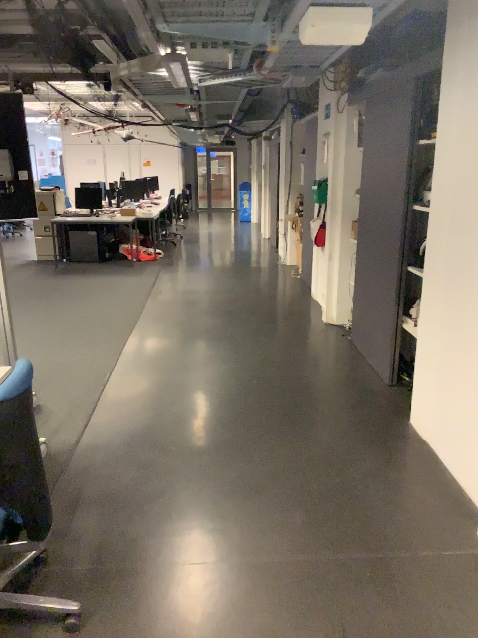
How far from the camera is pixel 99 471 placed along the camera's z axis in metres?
2.72

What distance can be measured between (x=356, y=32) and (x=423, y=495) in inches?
81.3

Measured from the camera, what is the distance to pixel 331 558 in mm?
2119

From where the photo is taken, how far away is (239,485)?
8.52ft

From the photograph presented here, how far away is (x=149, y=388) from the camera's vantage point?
12.2ft

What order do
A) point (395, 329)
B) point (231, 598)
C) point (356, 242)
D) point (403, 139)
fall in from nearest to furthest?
point (231, 598) < point (403, 139) < point (395, 329) < point (356, 242)

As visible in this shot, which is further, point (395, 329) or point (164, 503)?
point (395, 329)

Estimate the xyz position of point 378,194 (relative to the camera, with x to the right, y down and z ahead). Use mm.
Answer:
(1051, -879, 3953)

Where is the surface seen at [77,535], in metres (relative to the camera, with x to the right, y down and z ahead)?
(-0.68, 0.94, 2.23)

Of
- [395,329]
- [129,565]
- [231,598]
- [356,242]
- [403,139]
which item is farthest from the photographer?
[356,242]

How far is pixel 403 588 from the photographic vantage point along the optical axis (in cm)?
197

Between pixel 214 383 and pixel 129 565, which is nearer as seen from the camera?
pixel 129 565

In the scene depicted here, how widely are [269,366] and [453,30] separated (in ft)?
8.26

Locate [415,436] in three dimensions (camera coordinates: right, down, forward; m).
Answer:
(1.01, 0.71, 3.01)

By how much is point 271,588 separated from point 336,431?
127 centimetres

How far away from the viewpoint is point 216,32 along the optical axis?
8.41 feet

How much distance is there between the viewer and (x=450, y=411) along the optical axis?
2.73 meters

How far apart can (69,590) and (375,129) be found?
350cm

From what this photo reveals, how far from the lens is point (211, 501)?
2.48 metres

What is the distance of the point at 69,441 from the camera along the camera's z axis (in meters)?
3.00

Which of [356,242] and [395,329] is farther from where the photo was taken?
[356,242]

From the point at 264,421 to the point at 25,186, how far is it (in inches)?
75.2

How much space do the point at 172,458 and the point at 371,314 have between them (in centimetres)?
204
